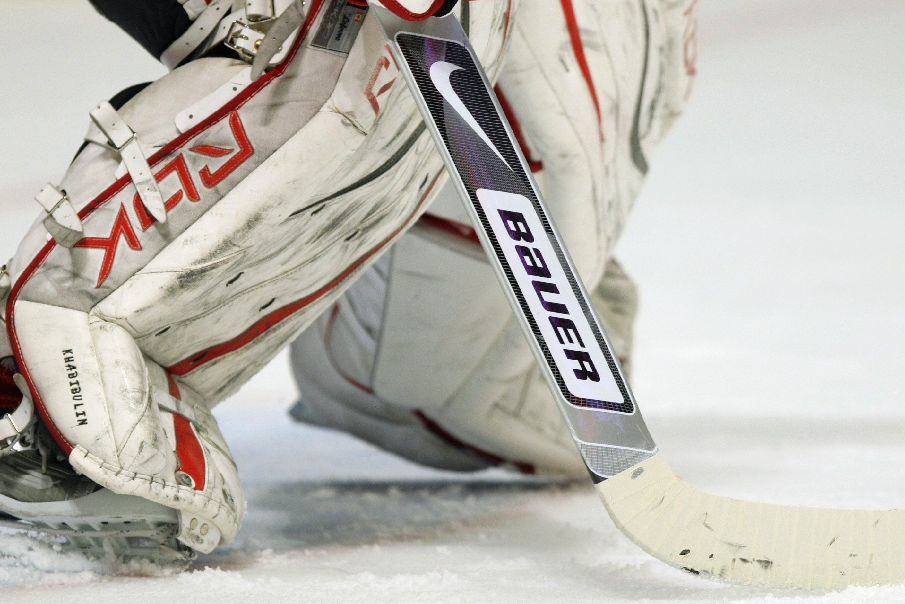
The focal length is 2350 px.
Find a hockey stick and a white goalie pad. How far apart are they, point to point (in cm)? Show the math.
Hockey stick: pixel (606, 386), depth ≈ 225.2 cm
White goalie pad: pixel (218, 240), depth ≈ 229.1 cm
Difference in the image plane ≈ 40.1 cm
Depth difference = 229.1 - 225.2 = 3.9 cm
Total distance = √(difference in the image plane² + depth difference²) = √(40.1² + 3.9²) = 40.3 cm
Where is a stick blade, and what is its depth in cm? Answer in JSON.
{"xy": [788, 536], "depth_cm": 221.8}
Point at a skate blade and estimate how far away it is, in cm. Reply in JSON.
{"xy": [32, 541], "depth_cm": 234.3}
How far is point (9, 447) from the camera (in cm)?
228.8
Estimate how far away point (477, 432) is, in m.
2.847
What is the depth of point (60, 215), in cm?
228.6
